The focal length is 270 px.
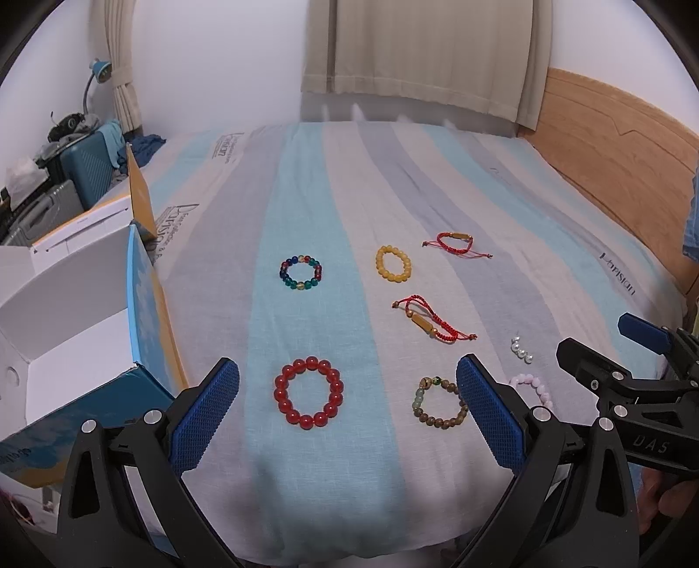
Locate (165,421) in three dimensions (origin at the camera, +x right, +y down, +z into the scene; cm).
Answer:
(-5.6, 4.1, 6.0)

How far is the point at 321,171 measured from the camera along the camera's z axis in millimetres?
684

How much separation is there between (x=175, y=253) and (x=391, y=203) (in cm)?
44.3

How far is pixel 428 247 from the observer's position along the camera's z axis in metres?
0.433

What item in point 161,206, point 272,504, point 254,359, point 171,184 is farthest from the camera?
point 171,184

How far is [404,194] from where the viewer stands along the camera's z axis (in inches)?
23.77

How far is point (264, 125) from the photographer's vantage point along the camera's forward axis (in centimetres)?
99.3

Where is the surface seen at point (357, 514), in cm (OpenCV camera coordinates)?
(0.8, 19.1, 16.6)

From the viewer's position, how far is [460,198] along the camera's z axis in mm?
616

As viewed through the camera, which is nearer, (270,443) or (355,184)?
(270,443)

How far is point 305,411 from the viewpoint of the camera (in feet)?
0.775

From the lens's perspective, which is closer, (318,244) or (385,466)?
(385,466)

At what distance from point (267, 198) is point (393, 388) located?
48.3 cm

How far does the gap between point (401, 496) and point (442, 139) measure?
1200 millimetres

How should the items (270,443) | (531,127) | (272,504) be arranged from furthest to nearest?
(531,127), (270,443), (272,504)

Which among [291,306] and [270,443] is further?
[291,306]

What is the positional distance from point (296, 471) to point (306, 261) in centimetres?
28.0

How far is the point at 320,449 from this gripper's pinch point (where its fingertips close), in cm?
13.9

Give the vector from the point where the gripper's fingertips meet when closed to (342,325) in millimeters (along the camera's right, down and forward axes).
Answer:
(-5, 10, 181)

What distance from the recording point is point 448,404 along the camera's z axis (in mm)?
243

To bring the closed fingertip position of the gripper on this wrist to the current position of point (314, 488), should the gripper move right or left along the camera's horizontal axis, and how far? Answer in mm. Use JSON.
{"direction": "left", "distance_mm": 28}

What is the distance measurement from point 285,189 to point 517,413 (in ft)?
2.070

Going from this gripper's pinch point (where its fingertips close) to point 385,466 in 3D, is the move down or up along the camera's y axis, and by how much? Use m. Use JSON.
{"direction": "down", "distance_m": 0.125}

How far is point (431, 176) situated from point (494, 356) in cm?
59.2

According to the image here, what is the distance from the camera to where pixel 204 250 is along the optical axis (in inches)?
15.99

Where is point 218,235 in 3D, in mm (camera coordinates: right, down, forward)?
(-236, -95, 444)

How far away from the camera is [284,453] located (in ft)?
0.669
